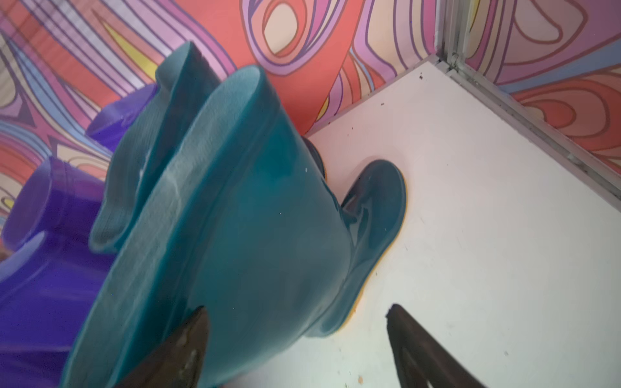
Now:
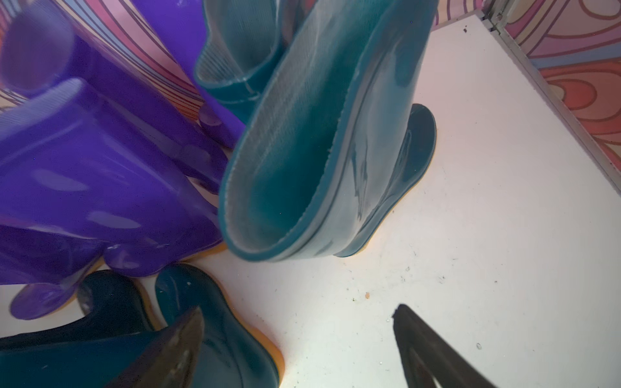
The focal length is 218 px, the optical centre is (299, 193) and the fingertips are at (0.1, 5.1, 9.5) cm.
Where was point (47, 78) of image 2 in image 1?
[25, 234]
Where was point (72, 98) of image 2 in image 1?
[38, 248]
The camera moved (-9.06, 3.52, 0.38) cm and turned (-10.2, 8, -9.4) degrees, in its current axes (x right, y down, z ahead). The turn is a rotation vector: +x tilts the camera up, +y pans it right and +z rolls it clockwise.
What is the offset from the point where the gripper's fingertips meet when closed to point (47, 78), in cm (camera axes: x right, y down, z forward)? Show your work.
Match in image 1: (25, 234)
Lens distortion: small
Corrected for the turn = (25, 234) rotated by (10.2, -8, 9.4) degrees = (-72, 141)
Parallax in x = -72 - 47 = -119 px
Pixels from centre = -72 - 299 = -371 px
Depth = (focal length * move right - pixels from centre * move ahead) / parallax = (218 * (-9.06) - (-371) * 0.38) / (-119) = (-1975.08 - (-140.98)) / (-119) = -1834.1 / (-119) = 15.4 cm
Right of the camera: about -17.9 cm
Down from the camera: about -7.7 cm
From the fingertips = (right, down, depth) - fingertips = (-17.9, -7.7, 15.4) - (0.1, 5.1, 9.5) = (-18.0, -12.8, 5.9) cm
Would closing now pinch that exact spot? no
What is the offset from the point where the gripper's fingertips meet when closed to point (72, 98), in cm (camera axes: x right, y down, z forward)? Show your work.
Match in image 1: (38, 248)
Lens distortion: small
Corrected for the turn = (38, 248) rotated by (10.2, -8, 9.4) degrees = (-51, 161)
Parallax in x = -51 - 72 = -123 px
Pixels from centre = -51 - 299 = -350 px
Depth = (focal length * move right - pixels from centre * move ahead) / parallax = (218 * (-9.06) - (-350) * 0.38) / (-123) = (-1975.08 - (-133)) / (-123) = -1842.08 / (-123) = 15.0 cm
Right of the camera: about -15.7 cm
Down from the camera: about -6.2 cm
From the fingertips = (right, down, depth) - fingertips = (-15.7, -6.2, 15.0) - (0.1, 5.1, 9.5) = (-15.8, -11.3, 5.5) cm
Would closing now pinch that exact spot? no
